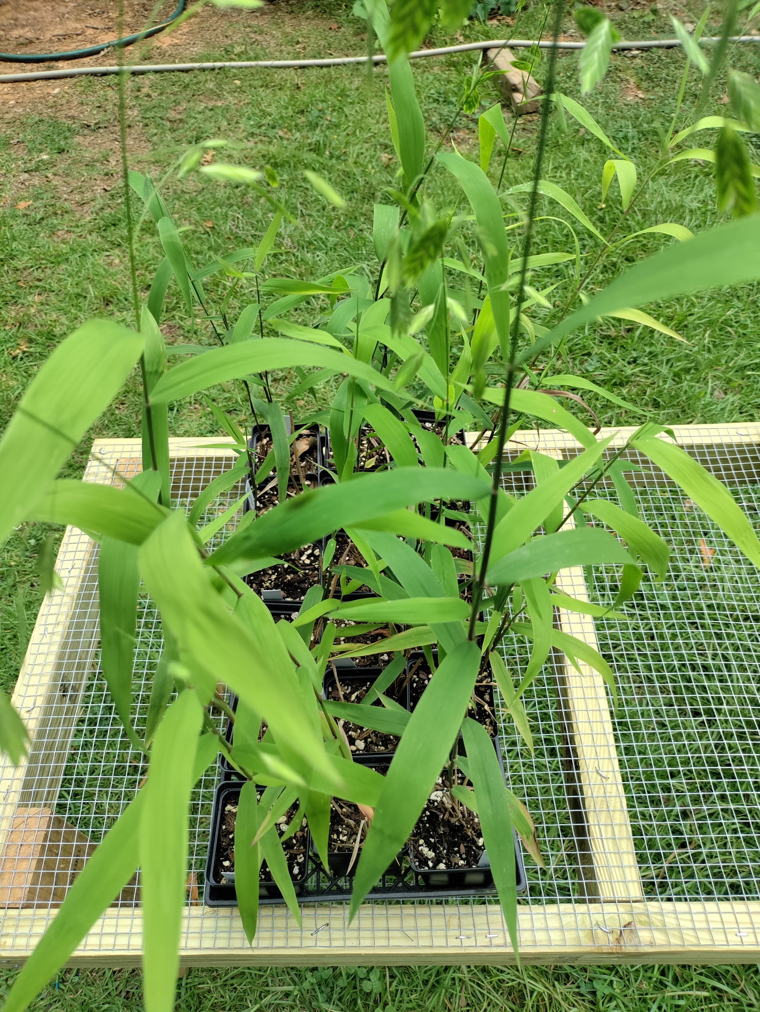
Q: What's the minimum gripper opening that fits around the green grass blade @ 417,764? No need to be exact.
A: 3cm wide.
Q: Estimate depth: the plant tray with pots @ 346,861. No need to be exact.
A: 88cm from the camera.
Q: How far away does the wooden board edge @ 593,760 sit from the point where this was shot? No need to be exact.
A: Estimated at 101cm.
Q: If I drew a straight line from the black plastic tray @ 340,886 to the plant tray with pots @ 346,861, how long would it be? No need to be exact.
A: Around 2cm.
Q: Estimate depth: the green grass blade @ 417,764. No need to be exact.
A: The camera is 59cm from the green grass blade @ 417,764.
